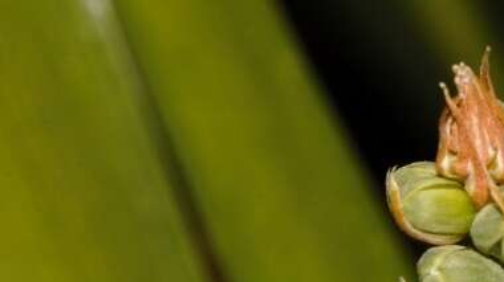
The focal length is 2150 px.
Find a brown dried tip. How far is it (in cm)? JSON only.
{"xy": [480, 137], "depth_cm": 16.9}
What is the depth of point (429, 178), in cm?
17.0
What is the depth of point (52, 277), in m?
0.212
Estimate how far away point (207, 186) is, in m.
0.223
